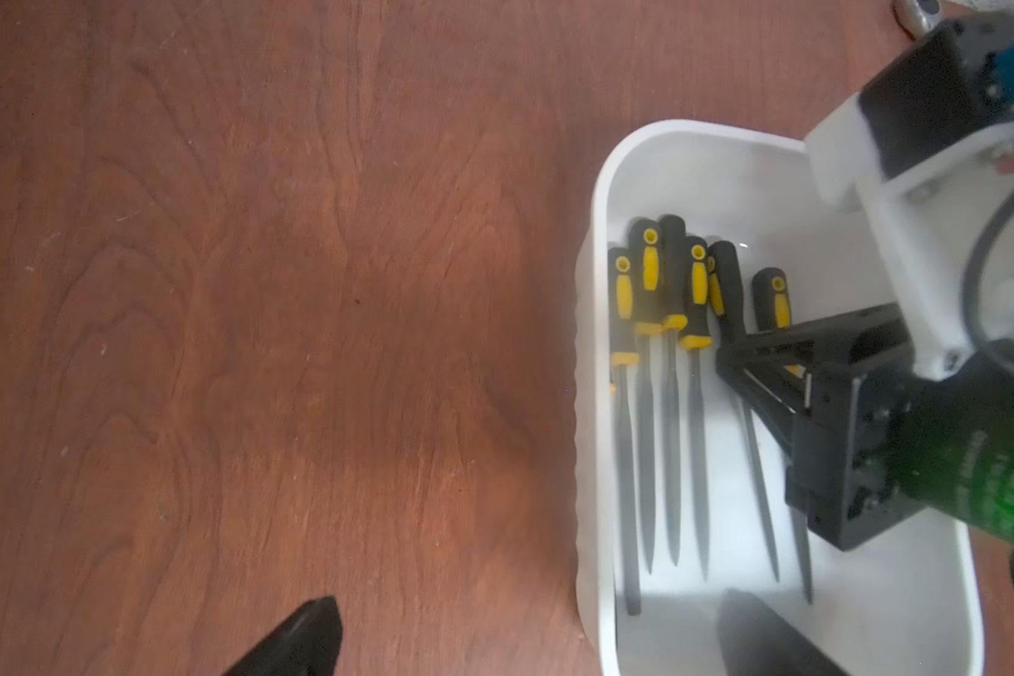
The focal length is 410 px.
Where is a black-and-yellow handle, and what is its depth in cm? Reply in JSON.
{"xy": [645, 242], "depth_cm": 23.5}
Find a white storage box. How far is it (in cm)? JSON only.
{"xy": [893, 617], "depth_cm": 19.8}
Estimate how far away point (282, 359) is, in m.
0.198
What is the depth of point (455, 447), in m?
0.206
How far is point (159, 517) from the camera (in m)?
0.177
